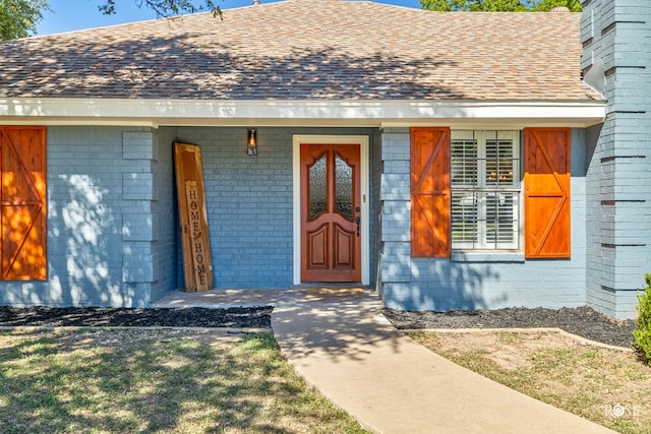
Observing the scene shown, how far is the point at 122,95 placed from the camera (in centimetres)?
657

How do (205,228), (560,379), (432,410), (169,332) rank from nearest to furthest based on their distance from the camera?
(432,410), (560,379), (169,332), (205,228)

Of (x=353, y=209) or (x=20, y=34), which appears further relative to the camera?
(x=20, y=34)

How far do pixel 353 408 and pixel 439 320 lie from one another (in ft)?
9.82

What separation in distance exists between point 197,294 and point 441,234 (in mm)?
3604

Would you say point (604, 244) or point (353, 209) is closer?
point (604, 244)

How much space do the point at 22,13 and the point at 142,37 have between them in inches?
525

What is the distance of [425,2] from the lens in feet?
75.7

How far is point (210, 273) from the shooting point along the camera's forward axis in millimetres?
7977

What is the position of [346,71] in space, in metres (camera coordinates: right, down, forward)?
(0.30, -2.07, 7.38)

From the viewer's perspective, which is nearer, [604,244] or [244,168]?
[604,244]

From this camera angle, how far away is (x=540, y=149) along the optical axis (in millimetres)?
6910

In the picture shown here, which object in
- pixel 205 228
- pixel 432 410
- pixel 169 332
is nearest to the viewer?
pixel 432 410

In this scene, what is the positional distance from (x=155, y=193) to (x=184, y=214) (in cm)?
81

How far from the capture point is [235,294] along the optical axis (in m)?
7.62

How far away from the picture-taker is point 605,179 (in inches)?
254

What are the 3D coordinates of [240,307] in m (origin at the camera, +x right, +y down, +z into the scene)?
(-1.10, 1.17, 6.70)

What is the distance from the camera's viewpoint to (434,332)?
5.63 metres

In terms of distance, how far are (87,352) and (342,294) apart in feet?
12.0

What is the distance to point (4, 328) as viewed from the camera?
5.64 m

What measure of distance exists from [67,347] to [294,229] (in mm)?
3904

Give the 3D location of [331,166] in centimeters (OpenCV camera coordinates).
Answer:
(9, -81, 827)

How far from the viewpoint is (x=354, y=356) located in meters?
4.67
